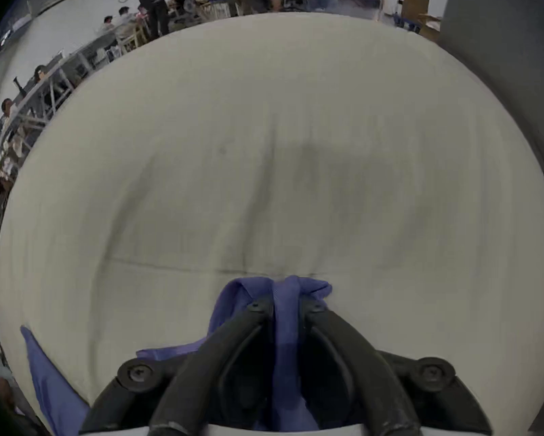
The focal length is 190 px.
How far is the spot at (411, 138) from where the picture was taken? Give it in mm. Format: JSON
Answer:
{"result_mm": 194}
Looking at this photo, would you say the spot at (226, 59) is nearer to the camera than the spot at (437, 133)? Format: JSON
Answer:
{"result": false}
How much distance separates the camera from the spot at (334, 72)? Give it in mm. Format: JSON
Answer:
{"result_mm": 205}
Say how far the spot at (321, 97) is from the spot at (334, 72). Give it in mm. Format: JSON
Answer:
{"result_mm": 54}
At what distance from the camera does the spot at (377, 130) appear? Give it in mm. Format: JSON
Answer:
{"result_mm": 200}
